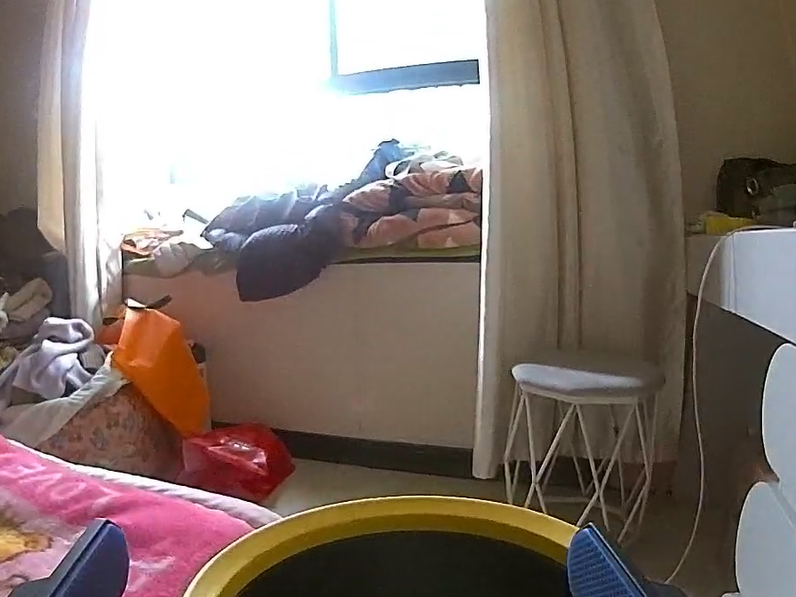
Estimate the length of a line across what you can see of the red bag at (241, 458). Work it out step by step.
Physical size ≈ 35.5 cm
Opposite edges: (183, 445), (292, 471)
Apparent size = √((292 − 183)² + (471 − 445)²) = 112 px
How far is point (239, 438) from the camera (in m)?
1.691
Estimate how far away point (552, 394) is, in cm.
104.8
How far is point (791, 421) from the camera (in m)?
0.508
